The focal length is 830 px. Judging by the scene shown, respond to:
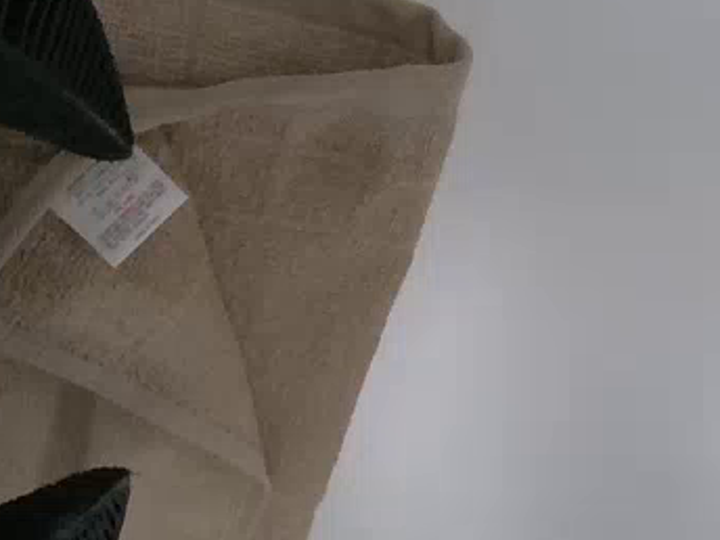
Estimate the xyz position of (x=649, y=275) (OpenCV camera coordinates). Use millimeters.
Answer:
(135, 2, 374)

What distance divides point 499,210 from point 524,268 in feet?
0.12

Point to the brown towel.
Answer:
(319, 204)

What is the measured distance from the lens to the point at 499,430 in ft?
1.31

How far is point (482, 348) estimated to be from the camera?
36.1 centimetres

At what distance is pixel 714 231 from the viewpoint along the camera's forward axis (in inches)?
14.65

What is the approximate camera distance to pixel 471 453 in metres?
0.40

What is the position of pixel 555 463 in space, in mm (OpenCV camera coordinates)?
(107, 106, 436)

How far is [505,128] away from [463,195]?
0.096 ft

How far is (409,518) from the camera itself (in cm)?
41.7

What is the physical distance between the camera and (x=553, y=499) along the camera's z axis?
0.46 meters

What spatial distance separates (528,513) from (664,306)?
14.8cm

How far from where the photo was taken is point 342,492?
1.268ft

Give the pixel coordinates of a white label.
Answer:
(122, 204)

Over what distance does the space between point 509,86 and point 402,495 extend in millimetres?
213

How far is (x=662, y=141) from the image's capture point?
12.94 inches
